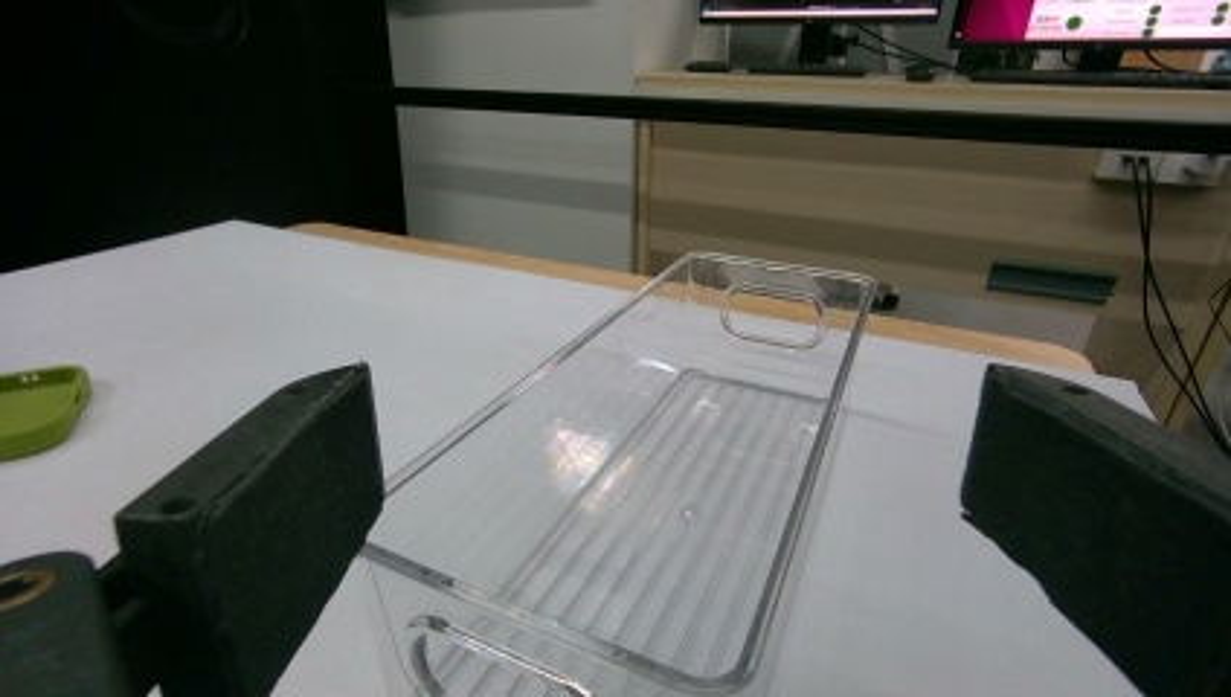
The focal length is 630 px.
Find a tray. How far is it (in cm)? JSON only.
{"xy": [596, 524], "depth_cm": 25.2}
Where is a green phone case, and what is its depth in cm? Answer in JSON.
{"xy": [45, 396], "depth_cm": 33.2}
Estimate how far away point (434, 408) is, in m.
0.333
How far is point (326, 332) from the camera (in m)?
0.421
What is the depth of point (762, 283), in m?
0.331
